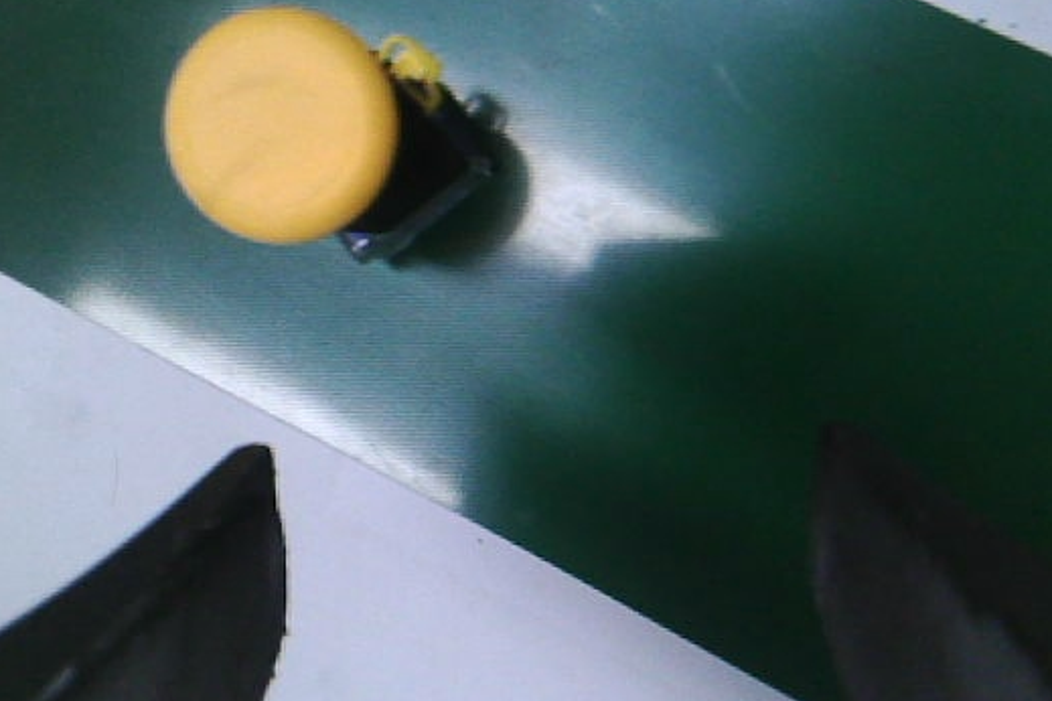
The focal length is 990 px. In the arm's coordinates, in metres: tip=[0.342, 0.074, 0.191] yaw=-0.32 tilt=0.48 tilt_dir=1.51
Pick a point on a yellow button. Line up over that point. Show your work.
Yellow button: at (282, 126)
Spot straight below the gripper: (616, 430)
Gap right in the image ≈ -0.043 m
Gap up in the image ≈ 0.053 m
Image right, in the arm's axes = (cos(yaw), sin(yaw)) = (cos(-0.32), sin(-0.32)) = (0.949, -0.315)
Image up, in the arm's axes = (-sin(yaw), cos(yaw)) = (0.315, 0.949)
Move = gap right * image right + gap up * image up = -0.043 * (0.949, -0.315) + 0.053 * (0.315, 0.949) = (-0.024, 0.064) m
Goal = tip + move = (0.342, 0.074) + (-0.024, 0.064) = (0.318, 0.138) m
Distance to move = sqrt((-0.024)^2 + 0.064^2) = 0.068 m
Lined up already (within 0.02 m)? 0.068 >= 0.02, so no
